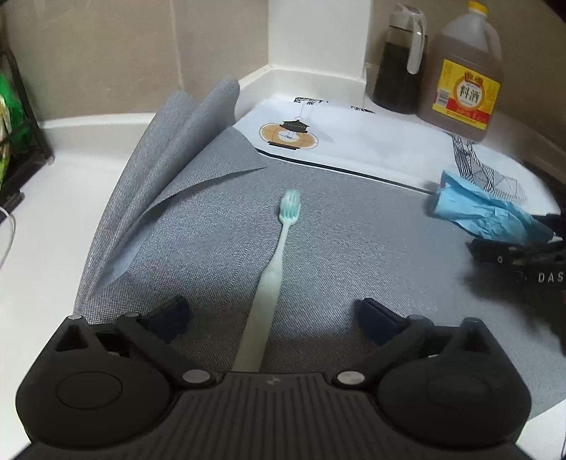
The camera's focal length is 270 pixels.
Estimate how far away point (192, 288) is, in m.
0.15
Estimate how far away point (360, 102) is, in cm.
35.5
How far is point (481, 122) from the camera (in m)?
0.32
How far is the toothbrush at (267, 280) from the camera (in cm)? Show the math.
True span ≈ 1.3 cm
Edge pixels: (259, 278), (281, 285)
Apparent span = √((281 - 259)² + (285 - 278)²) = 23 px
Depth = focal length × true span / apparent span = 270 × 1.3 / 23 = 15.3 cm
